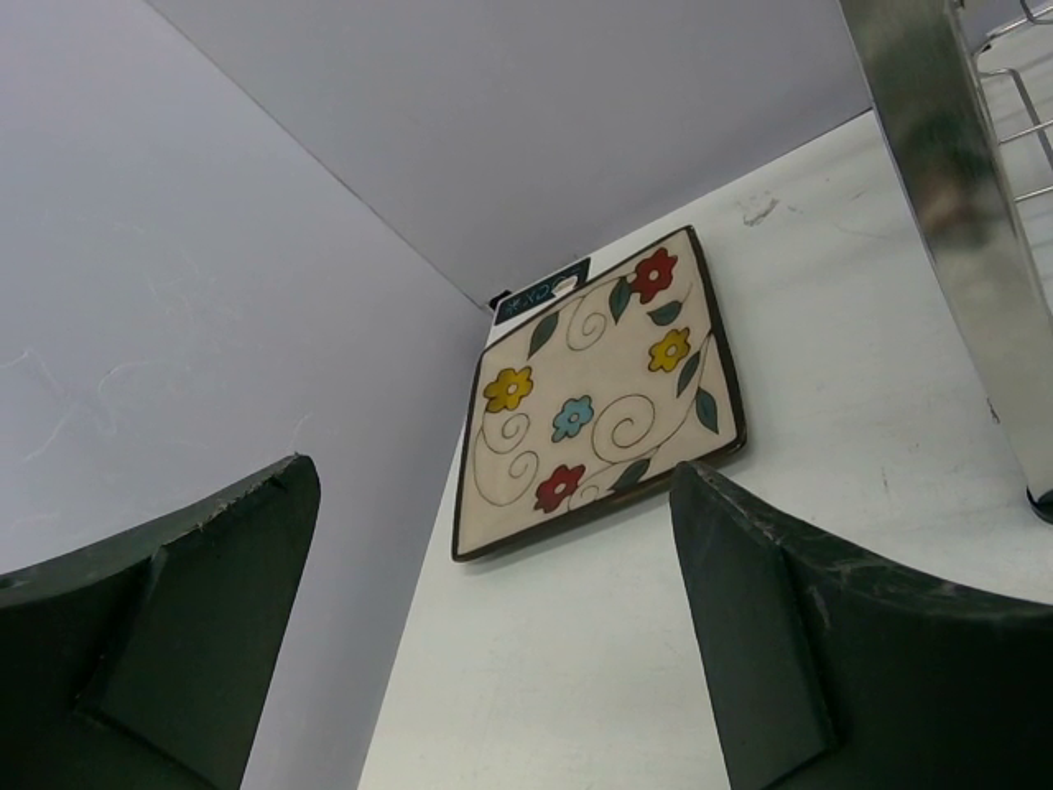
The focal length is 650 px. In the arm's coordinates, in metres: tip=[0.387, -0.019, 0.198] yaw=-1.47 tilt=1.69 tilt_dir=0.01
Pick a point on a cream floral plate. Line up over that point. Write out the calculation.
Cream floral plate: at (612, 387)
Where the gripper would land: (807, 727)
Offset right in the picture: about -0.055 m
Offset up in the picture: about 0.228 m
Picture right, in the arm's axes = (cos(yaw), sin(yaw)) = (cos(-1.47), sin(-1.47)) = (0.101, -0.995)
Picture up, in the arm's axes = (-sin(yaw), cos(yaw)) = (0.995, 0.101)
Move = offset right * picture right + offset up * picture up = -0.055 * (0.101, -0.995) + 0.228 * (0.995, 0.101) = (0.221, 0.078) m
New position = tip + move = (0.387, -0.019) + (0.221, 0.078) = (0.608, 0.059) m
Distance to move = sqrt(0.221^2 + 0.078^2) = 0.234 m
Already lined up (within 0.02 m)? 0.234 >= 0.02, so no
